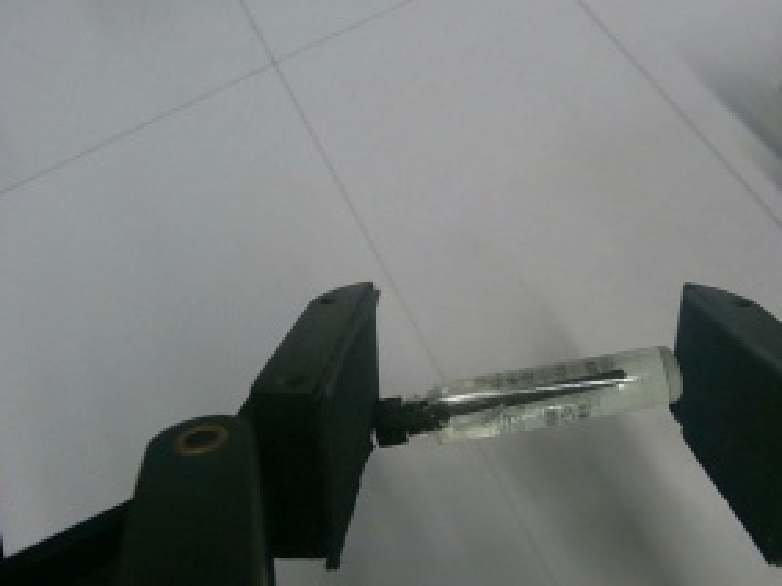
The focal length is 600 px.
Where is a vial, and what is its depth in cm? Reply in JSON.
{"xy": [531, 399], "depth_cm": 8.3}
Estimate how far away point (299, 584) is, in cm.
12.9
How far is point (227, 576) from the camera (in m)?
0.048
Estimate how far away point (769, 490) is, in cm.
7.3
